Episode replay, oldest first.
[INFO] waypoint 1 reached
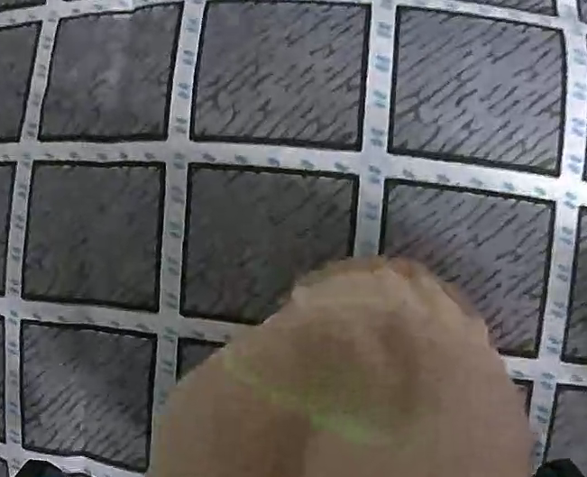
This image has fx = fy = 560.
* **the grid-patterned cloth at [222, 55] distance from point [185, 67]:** 9 millimeters
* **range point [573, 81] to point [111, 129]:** 100 millimeters
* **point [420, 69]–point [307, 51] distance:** 24 millimeters
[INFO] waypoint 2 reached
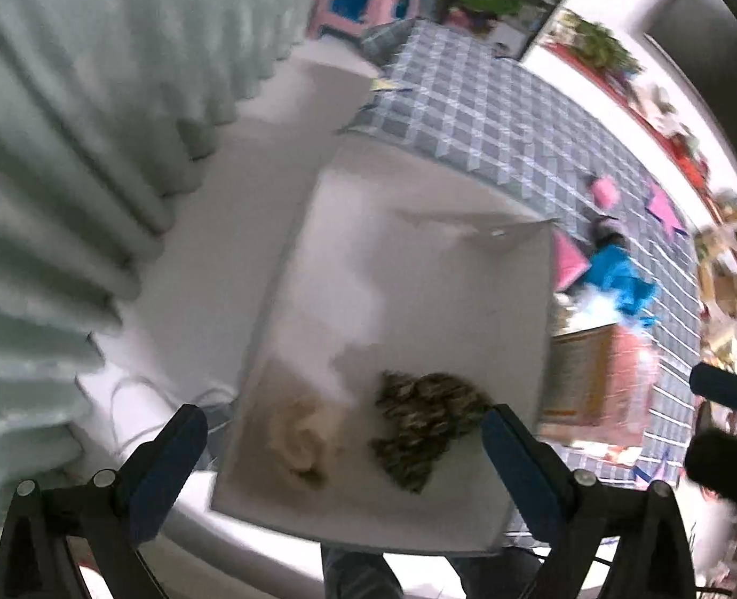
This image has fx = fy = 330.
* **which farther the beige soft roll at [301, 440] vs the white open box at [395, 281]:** the white open box
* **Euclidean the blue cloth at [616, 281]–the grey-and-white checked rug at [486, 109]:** 299 millimeters
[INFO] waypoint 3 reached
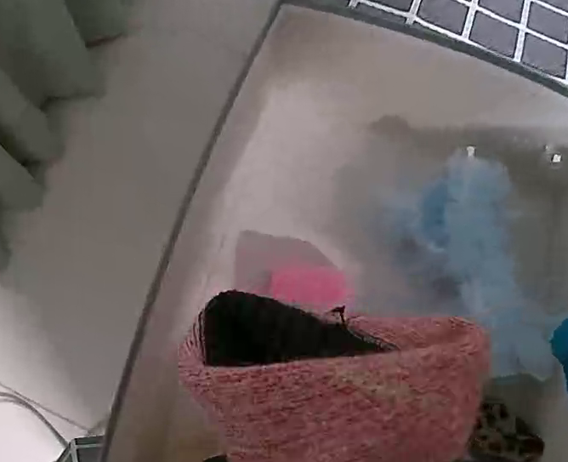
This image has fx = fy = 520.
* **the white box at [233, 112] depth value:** 228 millimeters
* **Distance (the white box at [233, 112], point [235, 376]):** 167 millimeters
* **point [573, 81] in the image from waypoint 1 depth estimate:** 103 millimeters
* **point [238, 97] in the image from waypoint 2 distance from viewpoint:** 932 millimeters
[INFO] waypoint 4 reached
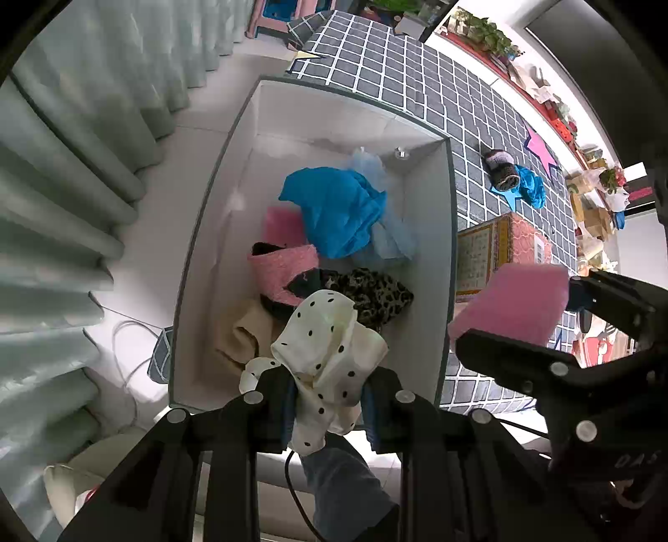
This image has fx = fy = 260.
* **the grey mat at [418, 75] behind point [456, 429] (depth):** 287 millimeters
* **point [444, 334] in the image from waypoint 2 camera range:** 307 millimeters
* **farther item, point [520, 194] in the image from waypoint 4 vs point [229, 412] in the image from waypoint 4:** point [520, 194] in the image from waypoint 4
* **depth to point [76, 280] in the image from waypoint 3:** 857 millimeters
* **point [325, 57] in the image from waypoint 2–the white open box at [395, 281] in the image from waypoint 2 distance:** 1281 millimeters
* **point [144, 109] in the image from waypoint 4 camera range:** 510 millimeters
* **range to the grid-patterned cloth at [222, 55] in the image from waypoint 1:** 115 millimeters
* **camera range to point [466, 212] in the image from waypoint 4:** 338 millimeters
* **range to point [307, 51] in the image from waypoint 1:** 112 millimeters
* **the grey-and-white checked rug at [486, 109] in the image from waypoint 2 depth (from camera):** 405 millimeters
